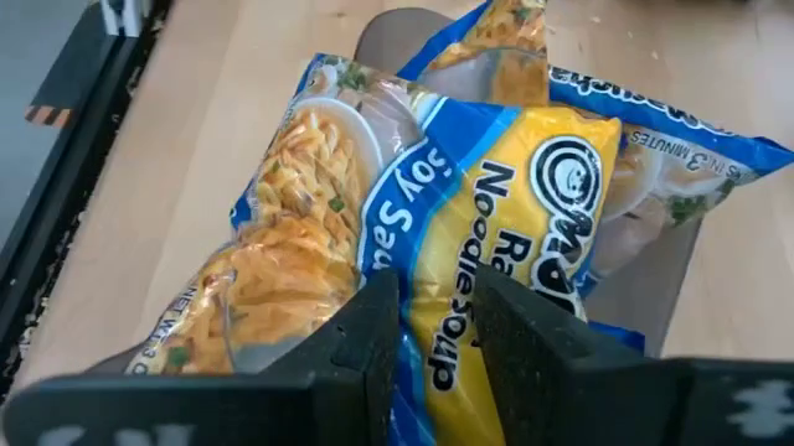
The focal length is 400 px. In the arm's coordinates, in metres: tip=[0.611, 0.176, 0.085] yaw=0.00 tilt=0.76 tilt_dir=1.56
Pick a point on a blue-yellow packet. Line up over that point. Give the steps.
Blue-yellow packet: at (498, 212)
Going straight down, the gripper lands at: (434, 292)
Offset right in the image ≈ 0.016 m
Offset up in the image ≈ 0.018 m
Image right, in the arm's axes = (cos(yaw), sin(yaw)) = (cos(0.00), sin(0.00)) = (1.000, 0.000)
Image up, in the arm's axes = (-sin(yaw), cos(yaw)) = (0.000, 1.000)
Move = offset right × image right + offset up × image up = 0.016 × (1.000, 0.000) + 0.018 × (0.000, 1.000) = (0.016, 0.018) m
New position = tip + move = (0.611, 0.176) + (0.016, 0.018) = (0.627, 0.194) m
Distance to move = √(0.016² + 0.018²) = 0.024 m
Lined up to begin with (within 0.02 m)? 0.024 ≥ 0.02, so no
